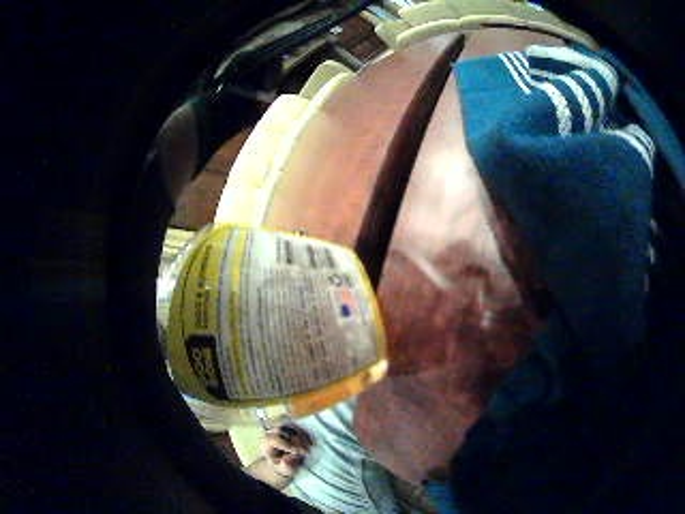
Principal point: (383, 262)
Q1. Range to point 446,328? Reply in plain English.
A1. Its depth is about 6.6 centimetres.

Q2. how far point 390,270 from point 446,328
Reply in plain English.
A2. Looks like 4.4 centimetres.

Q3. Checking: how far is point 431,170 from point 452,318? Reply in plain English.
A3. roughly 8.1 centimetres

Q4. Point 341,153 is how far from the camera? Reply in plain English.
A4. Roughly 17.9 centimetres.

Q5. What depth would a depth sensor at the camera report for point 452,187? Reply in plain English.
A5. Looks like 7.4 centimetres.

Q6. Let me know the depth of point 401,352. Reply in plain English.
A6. Looks like 8.1 centimetres.

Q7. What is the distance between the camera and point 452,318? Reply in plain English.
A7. It's roughly 6.5 centimetres from the lens.

